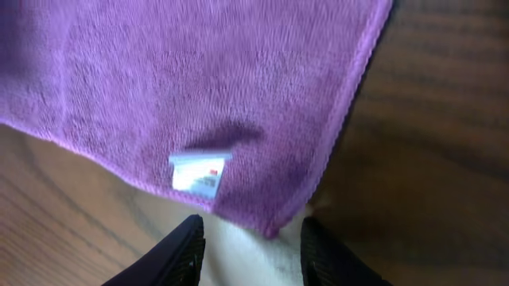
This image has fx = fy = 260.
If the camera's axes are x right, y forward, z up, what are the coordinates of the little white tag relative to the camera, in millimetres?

[-21, 102, -10]

